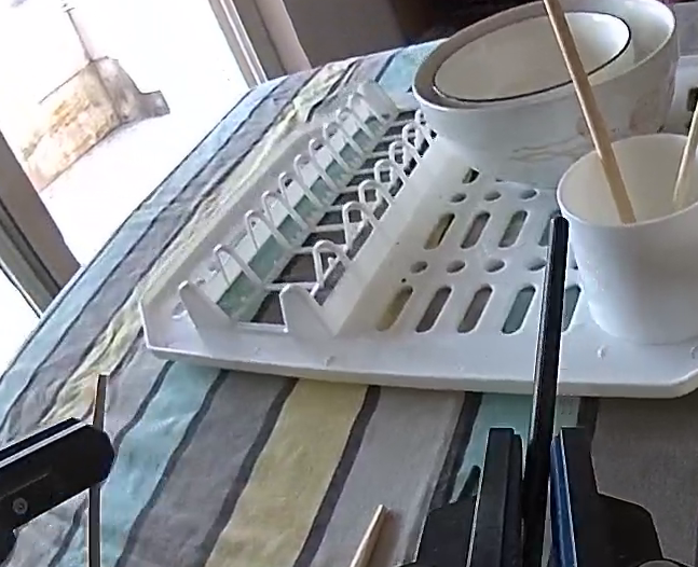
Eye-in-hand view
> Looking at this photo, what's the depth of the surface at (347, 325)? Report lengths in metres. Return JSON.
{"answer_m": 0.34}
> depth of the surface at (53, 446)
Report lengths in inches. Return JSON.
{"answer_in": 7}
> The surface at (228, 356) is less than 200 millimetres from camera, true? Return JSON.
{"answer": false}
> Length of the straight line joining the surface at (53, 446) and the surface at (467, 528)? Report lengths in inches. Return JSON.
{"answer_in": 6}
